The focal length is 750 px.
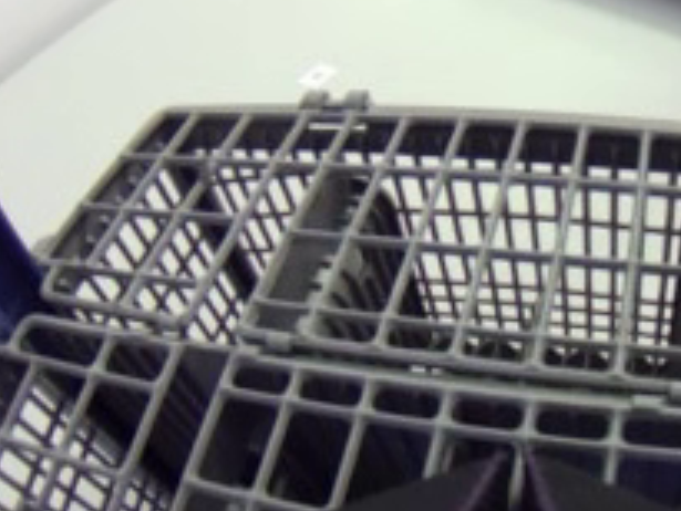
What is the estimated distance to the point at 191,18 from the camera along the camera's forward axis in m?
0.511

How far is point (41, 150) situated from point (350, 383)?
374 mm

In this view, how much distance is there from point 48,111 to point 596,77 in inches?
13.88

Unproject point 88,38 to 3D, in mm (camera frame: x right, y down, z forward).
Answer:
(-200, -163, 540)

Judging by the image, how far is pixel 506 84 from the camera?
0.373m

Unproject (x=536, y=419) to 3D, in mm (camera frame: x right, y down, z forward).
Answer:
(33, 28, 123)

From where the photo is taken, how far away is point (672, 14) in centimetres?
38.2

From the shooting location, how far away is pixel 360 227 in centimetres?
17.6

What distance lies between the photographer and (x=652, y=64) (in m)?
0.356

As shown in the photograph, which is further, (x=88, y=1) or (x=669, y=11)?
(x=88, y=1)

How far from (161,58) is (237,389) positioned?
38.2cm

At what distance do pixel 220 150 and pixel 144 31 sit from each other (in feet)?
1.213

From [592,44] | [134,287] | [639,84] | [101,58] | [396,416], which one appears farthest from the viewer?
[101,58]

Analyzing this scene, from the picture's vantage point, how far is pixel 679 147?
157mm

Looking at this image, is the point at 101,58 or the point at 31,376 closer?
the point at 31,376

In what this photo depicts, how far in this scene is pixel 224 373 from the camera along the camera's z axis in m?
0.152

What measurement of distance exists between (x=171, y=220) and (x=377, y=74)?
246 millimetres

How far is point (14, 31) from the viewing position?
0.548 m

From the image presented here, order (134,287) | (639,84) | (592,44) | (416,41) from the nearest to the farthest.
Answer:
(134,287) < (639,84) < (592,44) < (416,41)

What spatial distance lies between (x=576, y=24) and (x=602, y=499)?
36.7cm

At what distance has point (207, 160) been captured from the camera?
0.191 metres

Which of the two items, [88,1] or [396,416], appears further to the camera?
[88,1]

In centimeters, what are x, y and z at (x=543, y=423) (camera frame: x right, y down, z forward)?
(3.4, 2.9, 12.3)
